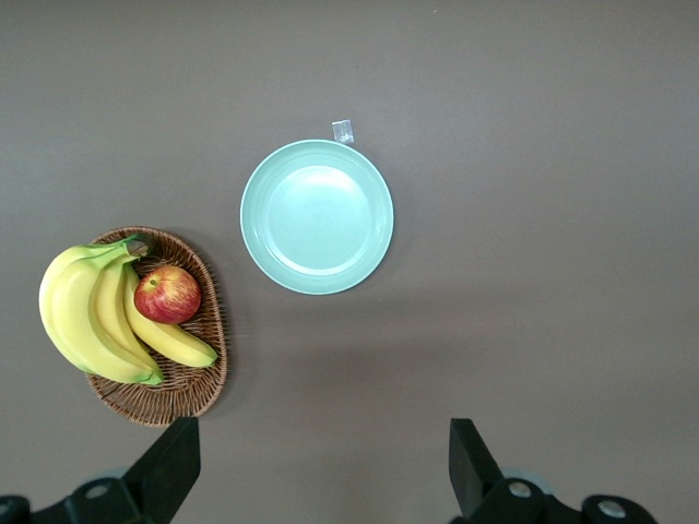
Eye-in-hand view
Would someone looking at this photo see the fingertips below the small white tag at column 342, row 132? yes
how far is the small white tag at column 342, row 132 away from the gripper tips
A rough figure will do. around 18 in
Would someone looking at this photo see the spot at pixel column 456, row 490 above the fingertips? no
